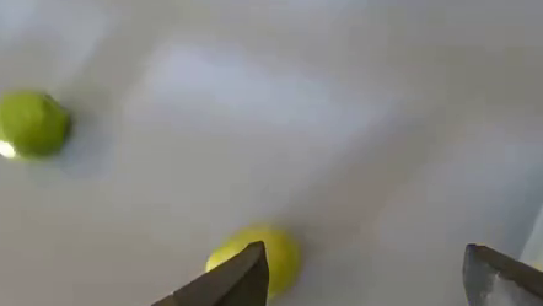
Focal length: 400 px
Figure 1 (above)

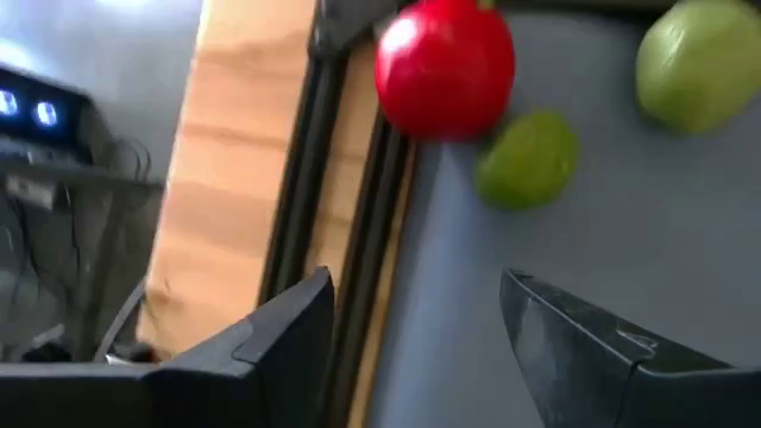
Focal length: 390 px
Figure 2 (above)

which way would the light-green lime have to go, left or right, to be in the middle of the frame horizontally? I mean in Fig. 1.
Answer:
right
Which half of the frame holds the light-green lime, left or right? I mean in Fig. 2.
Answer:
right
